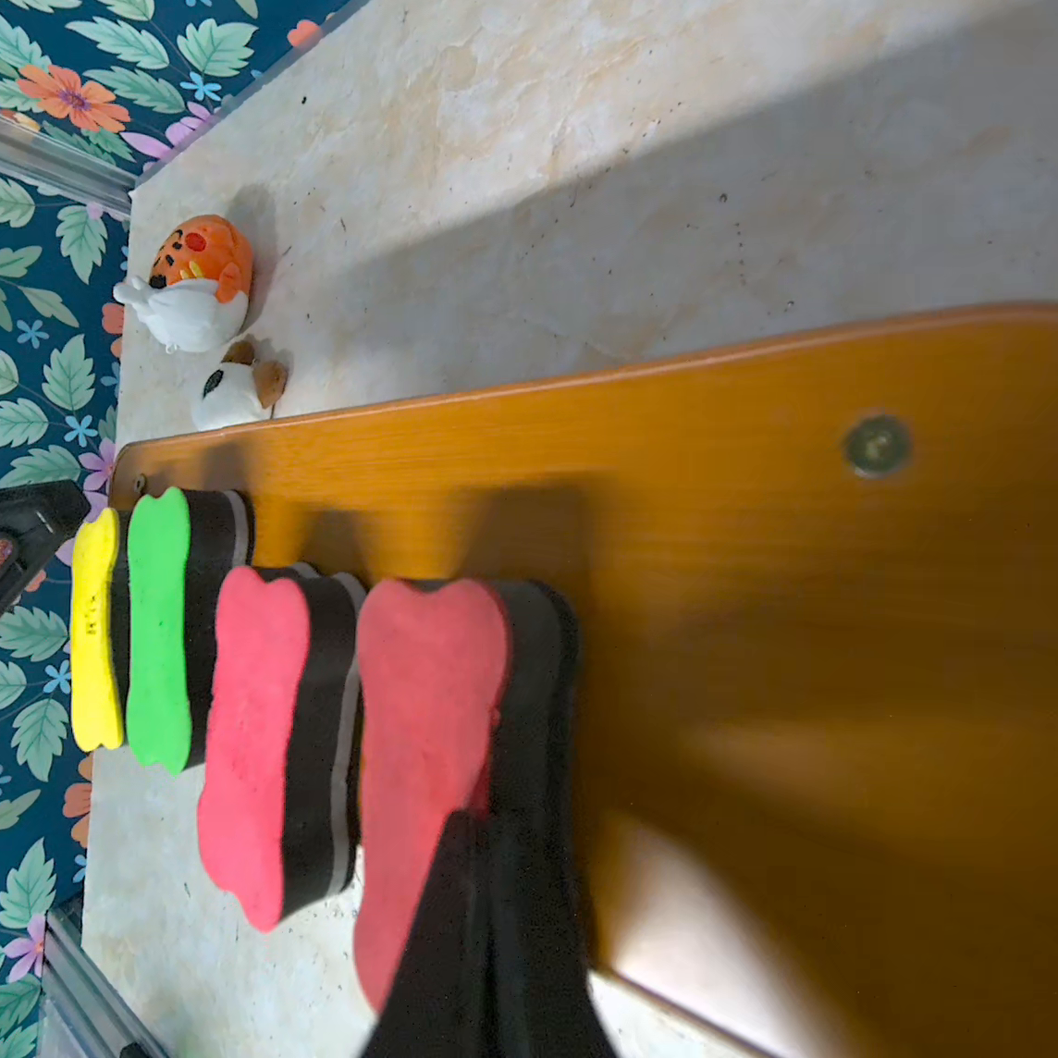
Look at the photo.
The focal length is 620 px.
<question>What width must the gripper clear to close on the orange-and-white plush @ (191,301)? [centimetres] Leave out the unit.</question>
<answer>9.3</answer>
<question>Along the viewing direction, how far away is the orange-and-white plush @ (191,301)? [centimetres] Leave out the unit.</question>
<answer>43.4</answer>
